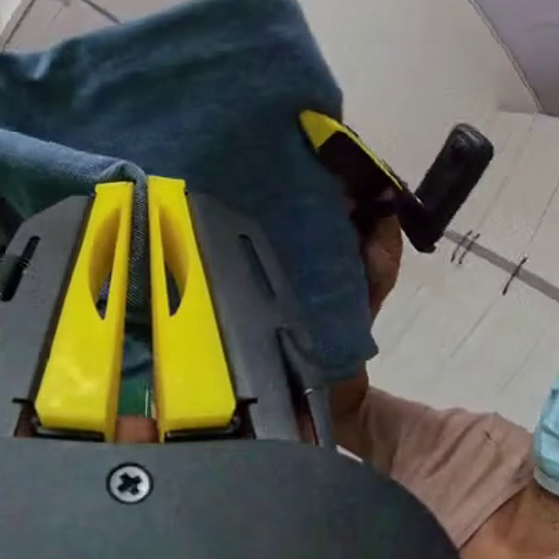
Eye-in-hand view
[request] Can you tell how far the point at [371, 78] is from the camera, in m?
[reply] 2.80 m.
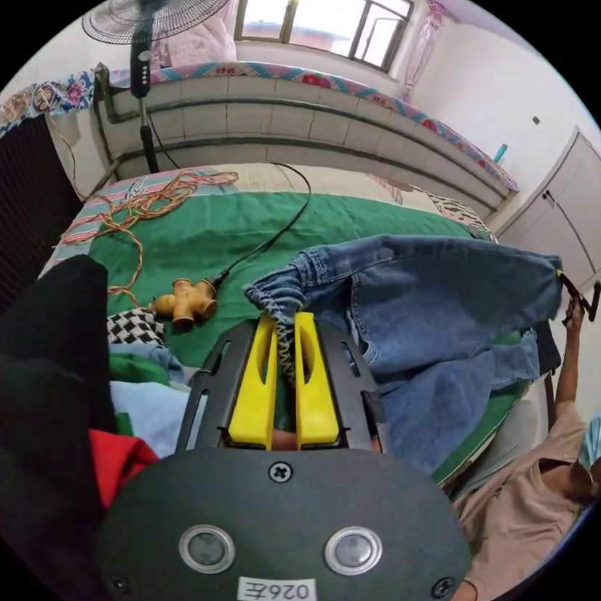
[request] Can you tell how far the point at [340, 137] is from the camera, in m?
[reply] 1.18 m.
